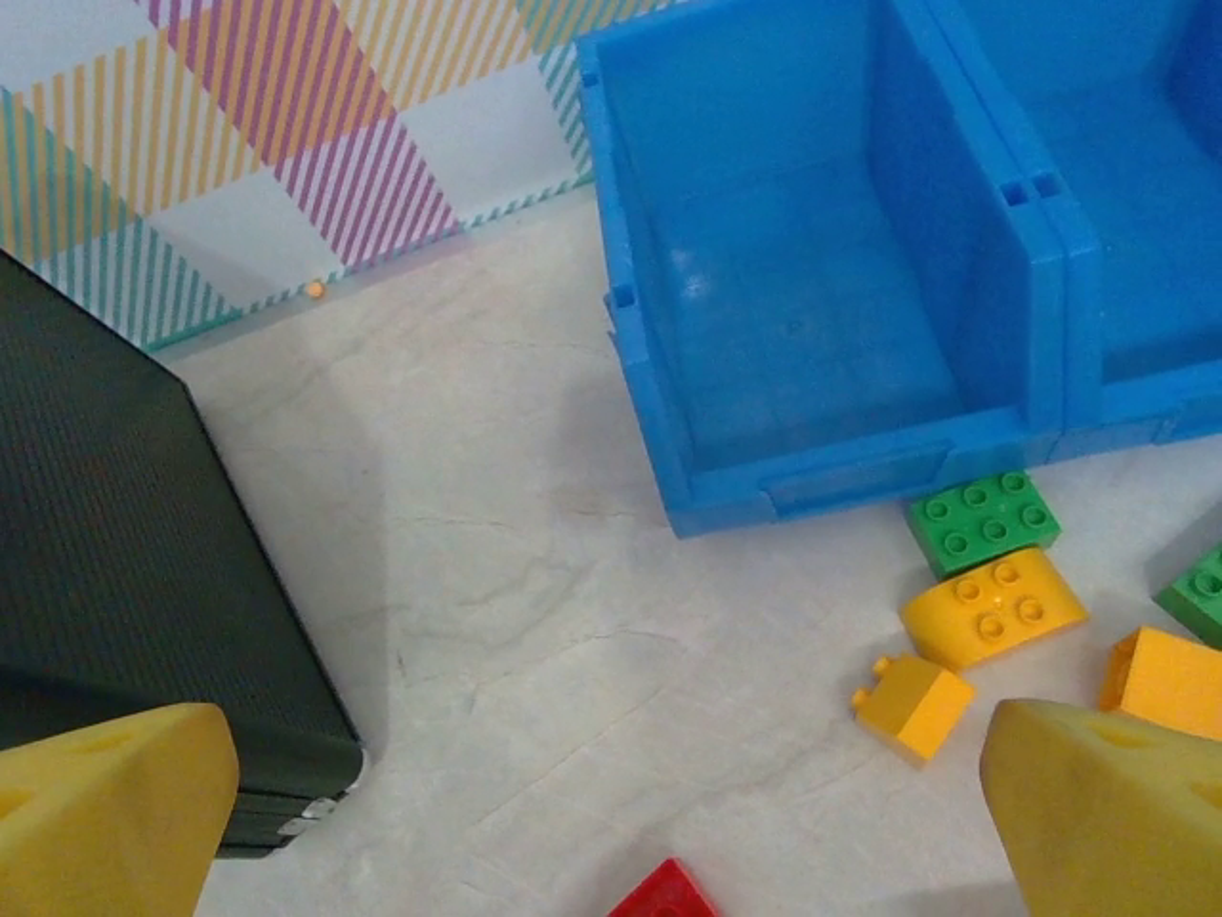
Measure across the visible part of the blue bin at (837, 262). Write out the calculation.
Physical size ≈ 15.3 cm
Edges: (611, 284), (1041, 203)
Size in pixels = √((1041 − 611)² + (284 − 203)²) = 438 px
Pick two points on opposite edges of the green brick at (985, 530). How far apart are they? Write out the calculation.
Physical size ≈ 3.1 cm
Edges: (971, 484), (994, 557)
Size in pixels = √((994 − 971)² + (557 − 484)²) = 77 px
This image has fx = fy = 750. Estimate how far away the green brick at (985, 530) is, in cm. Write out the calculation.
Depth = focal length × physical size ÷ size in pixels = 750 × 3.1 ÷ 77 = 30.2 cm
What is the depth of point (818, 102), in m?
0.394
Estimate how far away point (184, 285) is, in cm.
51.0
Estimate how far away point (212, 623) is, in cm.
29.2
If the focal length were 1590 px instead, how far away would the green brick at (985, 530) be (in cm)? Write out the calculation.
Depth = focal length × physical size ÷ size in pixels = 1590 × 3.1 ÷ 77 = 64.0 cm
